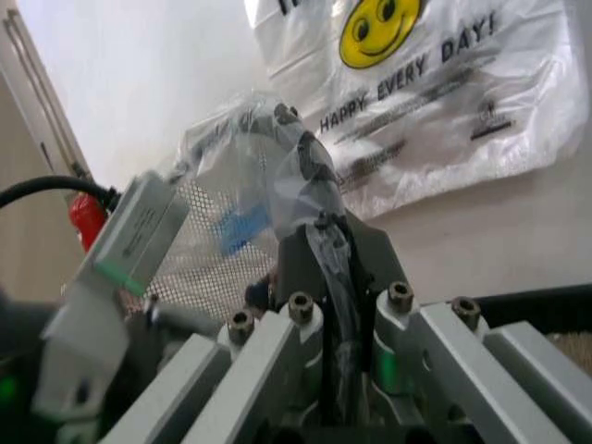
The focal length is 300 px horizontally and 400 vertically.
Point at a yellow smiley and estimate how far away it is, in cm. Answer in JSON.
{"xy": [379, 25], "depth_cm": 35.6}
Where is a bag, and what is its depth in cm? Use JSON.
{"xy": [428, 97], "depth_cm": 34.3}
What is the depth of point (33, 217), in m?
1.627
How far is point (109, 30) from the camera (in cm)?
60.9
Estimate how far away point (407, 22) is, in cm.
33.6
